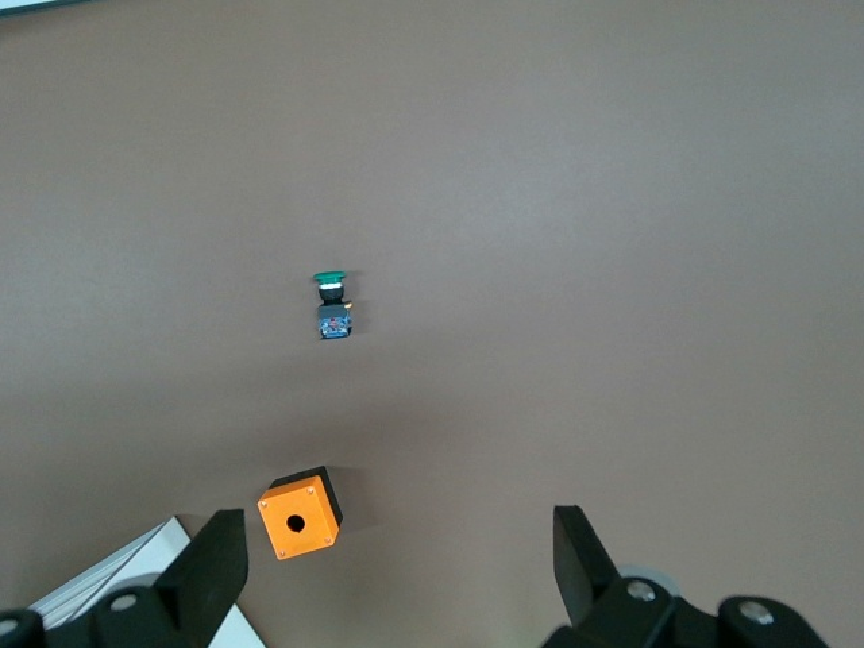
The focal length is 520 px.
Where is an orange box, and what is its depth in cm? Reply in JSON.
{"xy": [299, 506], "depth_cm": 61.4}
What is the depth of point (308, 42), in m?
0.61
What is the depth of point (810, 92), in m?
0.60
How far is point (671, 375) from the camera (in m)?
0.65
